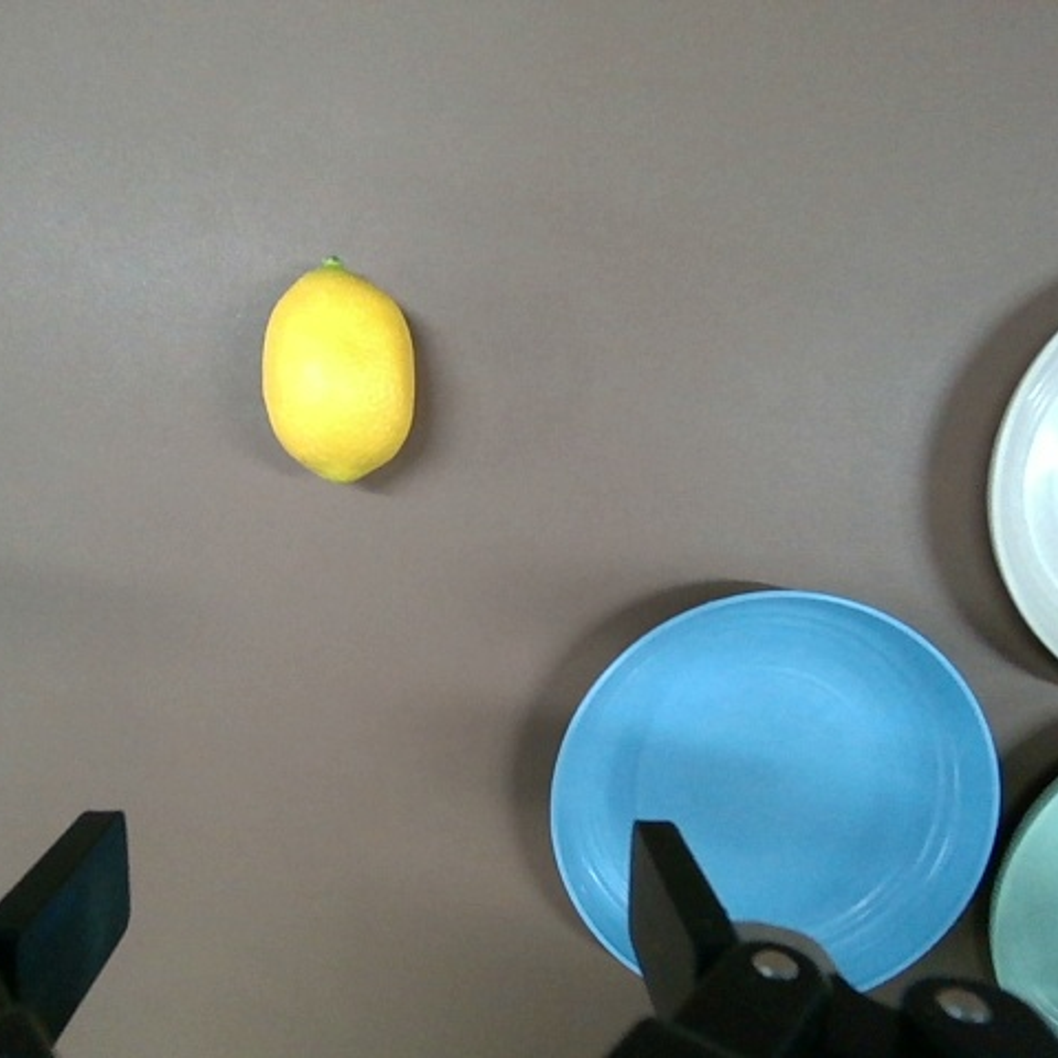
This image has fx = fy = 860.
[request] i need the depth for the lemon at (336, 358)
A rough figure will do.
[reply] 0.32 meters
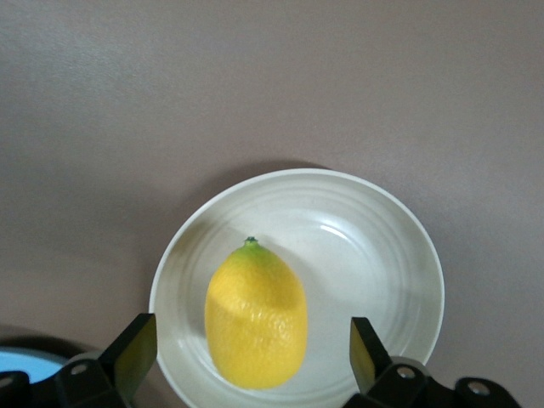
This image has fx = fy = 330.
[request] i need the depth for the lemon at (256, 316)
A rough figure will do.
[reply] 0.18 meters
